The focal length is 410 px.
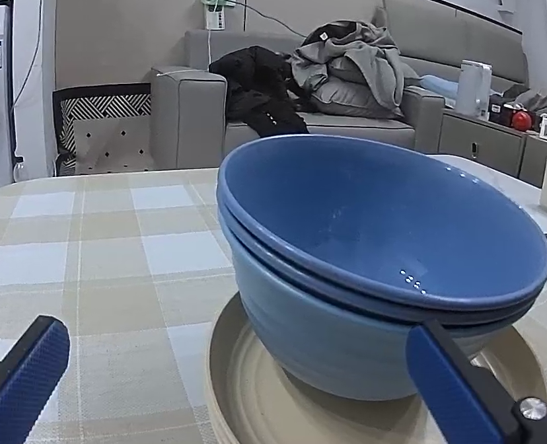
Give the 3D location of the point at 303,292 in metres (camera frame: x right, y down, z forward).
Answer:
(0.012, 0.028, 0.164)

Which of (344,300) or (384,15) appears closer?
(344,300)

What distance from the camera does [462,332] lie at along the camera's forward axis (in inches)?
5.88

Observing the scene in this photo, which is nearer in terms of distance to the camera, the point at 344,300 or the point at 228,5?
the point at 344,300

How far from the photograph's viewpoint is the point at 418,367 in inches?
4.39

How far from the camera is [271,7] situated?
242.6 cm

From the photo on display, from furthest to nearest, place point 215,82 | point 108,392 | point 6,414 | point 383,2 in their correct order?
point 383,2
point 215,82
point 108,392
point 6,414

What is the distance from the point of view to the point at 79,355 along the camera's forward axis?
28.7cm

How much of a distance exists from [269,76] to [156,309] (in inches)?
78.48

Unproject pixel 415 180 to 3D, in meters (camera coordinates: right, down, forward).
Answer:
(0.108, -0.030, 0.293)

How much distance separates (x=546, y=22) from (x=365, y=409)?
4661 mm

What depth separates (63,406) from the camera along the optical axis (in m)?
0.23

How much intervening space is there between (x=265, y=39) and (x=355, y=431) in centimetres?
257.0

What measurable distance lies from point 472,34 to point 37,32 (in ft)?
11.26

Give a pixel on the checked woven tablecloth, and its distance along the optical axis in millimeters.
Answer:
(92, 290), 378 millimeters

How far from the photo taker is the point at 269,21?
2461 mm

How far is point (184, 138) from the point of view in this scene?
193.8 cm

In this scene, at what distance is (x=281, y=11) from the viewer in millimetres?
2453
